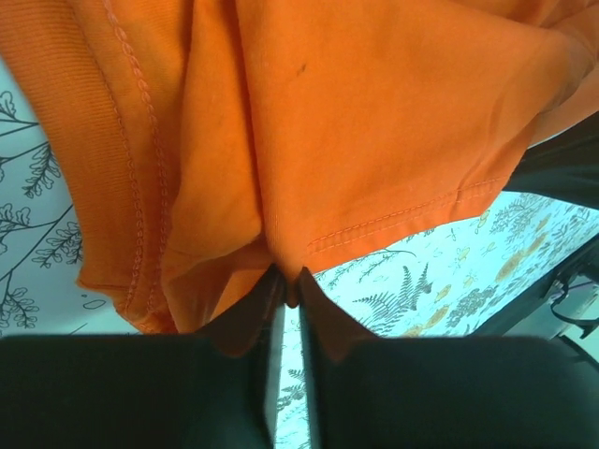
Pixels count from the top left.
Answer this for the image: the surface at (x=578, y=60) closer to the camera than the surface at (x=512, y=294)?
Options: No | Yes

Yes

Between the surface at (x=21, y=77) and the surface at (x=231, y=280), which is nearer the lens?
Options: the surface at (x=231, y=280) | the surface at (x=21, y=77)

the surface at (x=21, y=77)

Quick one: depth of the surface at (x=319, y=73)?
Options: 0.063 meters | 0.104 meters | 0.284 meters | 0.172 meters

0.104 meters

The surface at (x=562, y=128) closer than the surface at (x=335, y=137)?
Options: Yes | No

No

